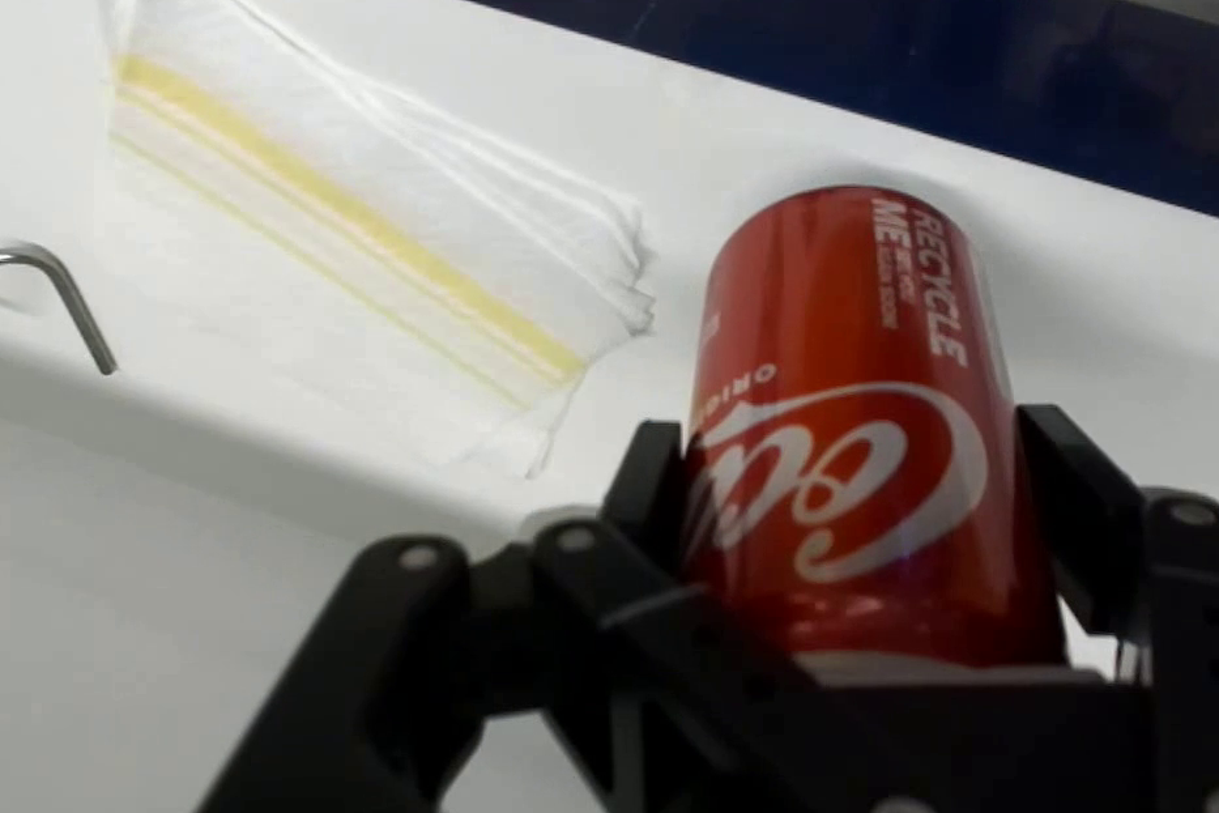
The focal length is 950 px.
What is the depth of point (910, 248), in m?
0.17
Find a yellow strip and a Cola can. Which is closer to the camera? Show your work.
Yellow strip: pixel (150, 76), depth ≈ 25.0 cm
Cola can: pixel (859, 527), depth ≈ 12.8 cm
Depths: 12.8 < 25.0
Closer to the camera: Cola can
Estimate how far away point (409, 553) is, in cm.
11.8
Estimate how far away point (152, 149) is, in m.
0.28
